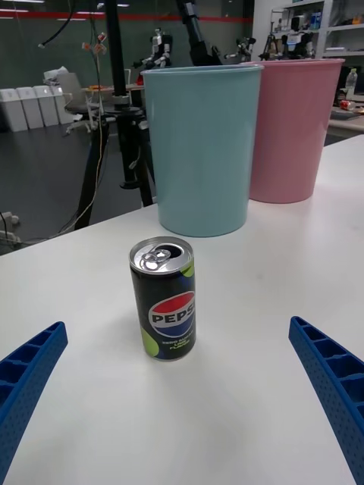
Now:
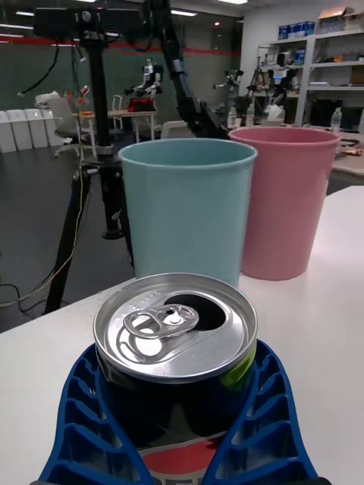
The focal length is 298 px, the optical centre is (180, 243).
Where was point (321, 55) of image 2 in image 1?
[339, 17]
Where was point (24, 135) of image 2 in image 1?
[35, 113]
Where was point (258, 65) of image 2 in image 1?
[271, 31]
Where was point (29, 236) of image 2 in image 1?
[46, 208]
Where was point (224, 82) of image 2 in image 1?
[236, 51]
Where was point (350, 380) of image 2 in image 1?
[345, 264]
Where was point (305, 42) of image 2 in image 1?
[321, 3]
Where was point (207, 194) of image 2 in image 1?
[219, 98]
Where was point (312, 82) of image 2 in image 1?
[329, 47]
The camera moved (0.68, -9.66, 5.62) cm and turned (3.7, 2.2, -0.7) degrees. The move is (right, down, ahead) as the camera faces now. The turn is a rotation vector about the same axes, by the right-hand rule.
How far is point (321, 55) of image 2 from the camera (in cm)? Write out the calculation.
In image 1: (339, 17)
Lens distortion: small
With the camera's turn undone = (339, 17) rotated by (-3.7, -2.2, 0.7) degrees = (320, 52)
Shift in y = 52 - 55 = -3 px, too small to triangulate
Depth by eye ~ 628.5 cm
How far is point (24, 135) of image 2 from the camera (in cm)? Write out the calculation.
In image 1: (35, 113)
Lens distortion: small
With the camera's turn undone = (35, 113) rotated by (-3.7, -2.2, 0.7) degrees = (26, 131)
Shift in y = 131 - 135 = -4 px, too small to triangulate
Depth by eye ~ 550.6 cm
